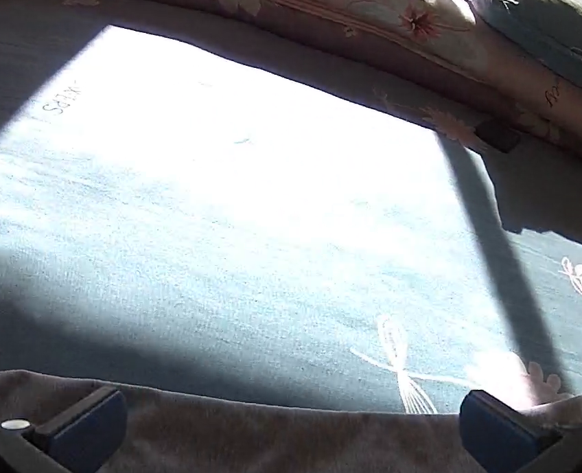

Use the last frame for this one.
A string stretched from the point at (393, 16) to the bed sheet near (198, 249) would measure 733 mm.
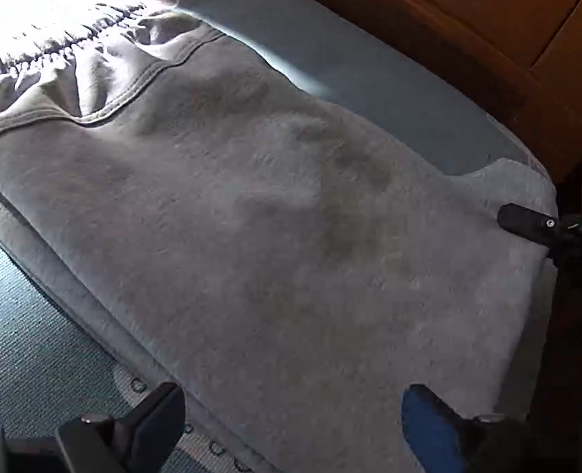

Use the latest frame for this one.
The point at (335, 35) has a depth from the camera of 515 mm.
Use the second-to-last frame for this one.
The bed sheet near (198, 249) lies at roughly 455 mm from the camera.
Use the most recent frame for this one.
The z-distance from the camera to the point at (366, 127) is 329 mm.
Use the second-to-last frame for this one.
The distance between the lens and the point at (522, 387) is 446 mm.
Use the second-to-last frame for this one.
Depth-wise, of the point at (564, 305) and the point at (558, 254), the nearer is the point at (564, 305).
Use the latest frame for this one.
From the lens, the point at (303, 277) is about 227 mm away.
